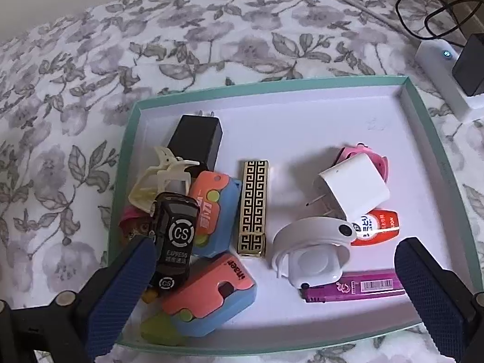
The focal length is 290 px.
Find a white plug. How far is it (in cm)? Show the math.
Location: (354, 193)
Edges: (325, 204), (378, 170)
Apparent size = sqrt((378 - 325)**2 + (204 - 170)**2) = 63 px
Physical size ~ 4.6 cm
Depth = focal length * physical size / apparent size = 290 * 4.6 / 63 = 21.2 cm
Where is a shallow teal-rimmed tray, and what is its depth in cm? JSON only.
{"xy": [424, 123], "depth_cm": 25.5}
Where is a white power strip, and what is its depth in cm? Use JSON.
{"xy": [455, 86], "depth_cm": 27.4}
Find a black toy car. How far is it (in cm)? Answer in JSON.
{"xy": [173, 240], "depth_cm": 17.3}
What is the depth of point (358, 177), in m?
0.20
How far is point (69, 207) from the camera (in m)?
0.24
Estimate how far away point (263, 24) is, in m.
0.37
